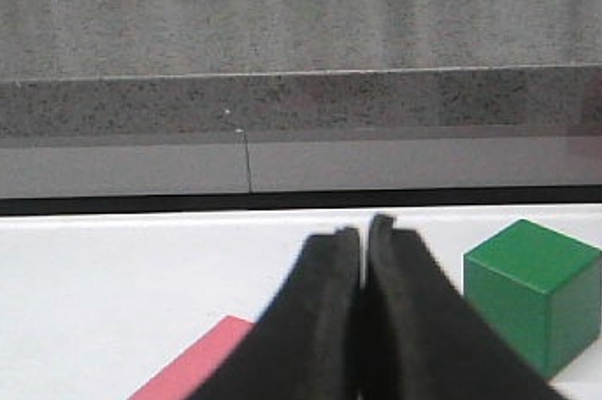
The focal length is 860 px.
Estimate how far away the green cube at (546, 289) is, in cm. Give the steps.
Actual span ≈ 6.7 cm
Edge pixels: (494, 237), (595, 337)
Span in the image = √((595 - 494)² + (337 - 237)²) = 142 px
Depth = focal length · actual span / span in the image = 860 · 6.7 / 142 = 40.6 cm
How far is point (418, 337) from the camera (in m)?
0.083
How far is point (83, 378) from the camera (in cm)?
42.0
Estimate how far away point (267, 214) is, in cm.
56.2
